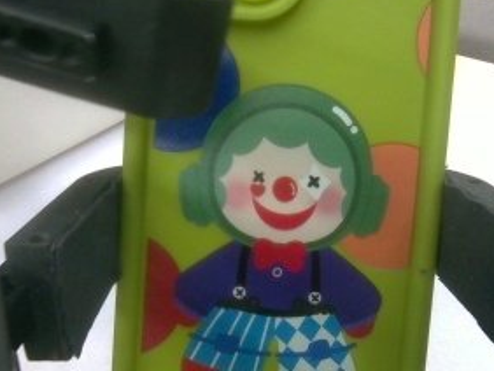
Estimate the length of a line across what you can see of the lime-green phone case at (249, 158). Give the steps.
Actual size ≈ 6.8 cm
Edge pixels: (125, 151), (443, 169)
Size in the image = sqrt((443 - 125)^2 + (169 - 151)^2) = 319 px
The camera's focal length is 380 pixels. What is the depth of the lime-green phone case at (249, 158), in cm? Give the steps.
Depth = focal length * actual size / size in the image = 380 * 6.8 / 319 = 8.1 cm
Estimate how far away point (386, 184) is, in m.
0.08
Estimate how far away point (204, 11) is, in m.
0.06
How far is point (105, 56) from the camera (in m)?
0.06
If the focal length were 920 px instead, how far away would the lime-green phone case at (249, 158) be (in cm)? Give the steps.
Depth = focal length * actual size / size in the image = 920 * 6.8 / 319 = 19.6 cm
